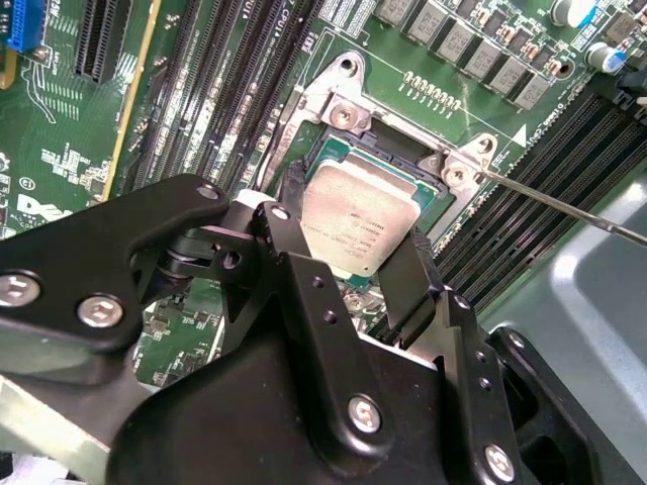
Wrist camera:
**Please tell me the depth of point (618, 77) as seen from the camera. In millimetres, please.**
122

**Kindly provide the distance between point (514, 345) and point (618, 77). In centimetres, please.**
8.8

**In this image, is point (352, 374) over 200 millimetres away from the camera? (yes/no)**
No

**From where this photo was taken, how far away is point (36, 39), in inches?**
4.5

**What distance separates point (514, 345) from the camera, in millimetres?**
111

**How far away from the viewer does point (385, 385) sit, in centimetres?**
7.9

